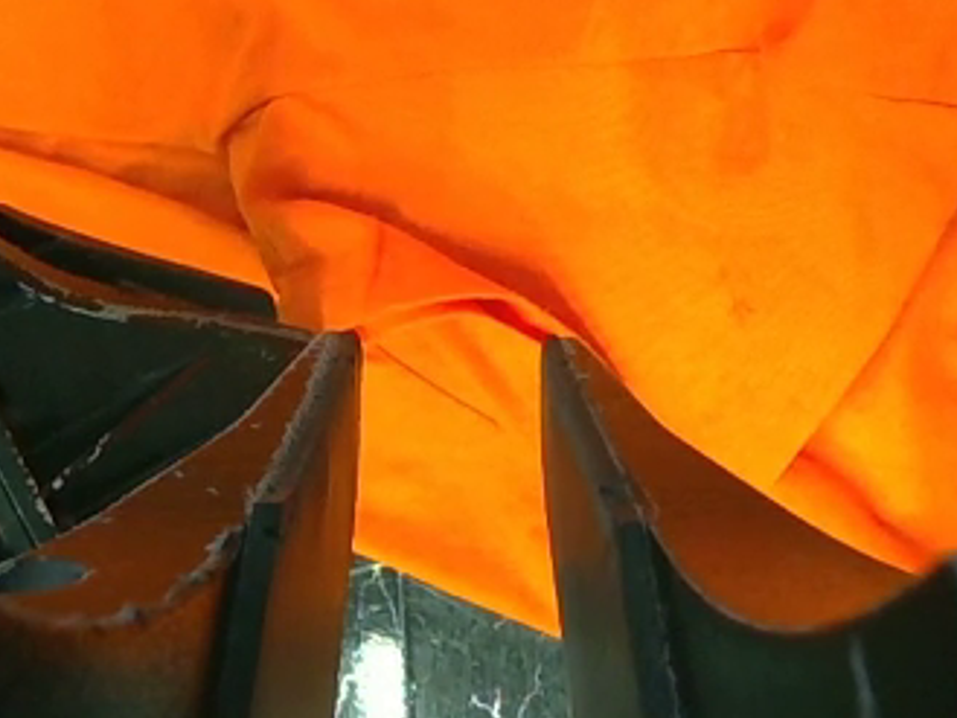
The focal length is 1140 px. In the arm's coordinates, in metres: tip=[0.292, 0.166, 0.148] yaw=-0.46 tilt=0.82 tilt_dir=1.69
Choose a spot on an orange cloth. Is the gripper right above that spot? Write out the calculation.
Orange cloth: pixel (658, 62)
Where the gripper would land: (724, 201)
Gap right in the picture ~ -0.016 m
Gap up in the picture ~ 0.030 m
Picture right, in the arm's axes = (cos(yaw), sin(yaw)) = (cos(-0.46), sin(-0.46)) = (0.896, -0.444)
Picture up, in the arm's axes = (-sin(yaw), cos(yaw)) = (0.444, 0.896)
Move = gap right * picture right + gap up * picture up = -0.016 * (0.896, -0.444) + 0.030 * (0.444, 0.896) = (-0.001, 0.034) m
Goal = tip + move = (0.292, 0.166) + (-0.001, 0.034) = (0.291, 0.200) m
Length of the move = sqrt((-0.001)**2 + 0.034**2) = 0.034 m
Lined up (within 0.02 m)? 0.034 >= 0.02, so no
